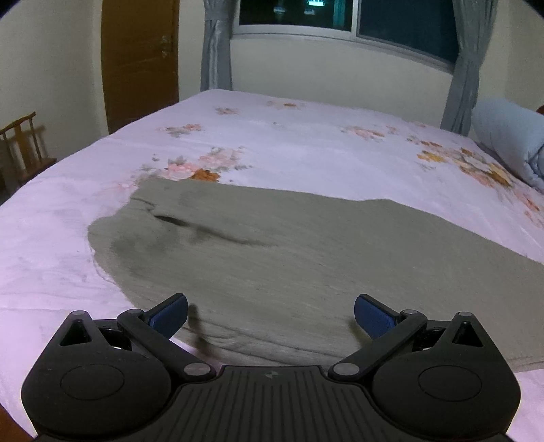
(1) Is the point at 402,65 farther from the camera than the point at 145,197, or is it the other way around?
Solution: the point at 402,65
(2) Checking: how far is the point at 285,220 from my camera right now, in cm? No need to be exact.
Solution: 29 cm
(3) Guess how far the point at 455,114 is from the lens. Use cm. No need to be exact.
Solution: 128 cm
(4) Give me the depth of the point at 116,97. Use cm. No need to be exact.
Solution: 170 cm
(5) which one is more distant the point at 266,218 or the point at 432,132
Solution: the point at 432,132
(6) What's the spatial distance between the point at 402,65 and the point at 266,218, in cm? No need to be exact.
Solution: 176 cm
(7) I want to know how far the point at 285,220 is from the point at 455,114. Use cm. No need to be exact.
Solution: 181 cm
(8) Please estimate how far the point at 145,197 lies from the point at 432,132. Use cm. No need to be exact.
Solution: 116 cm
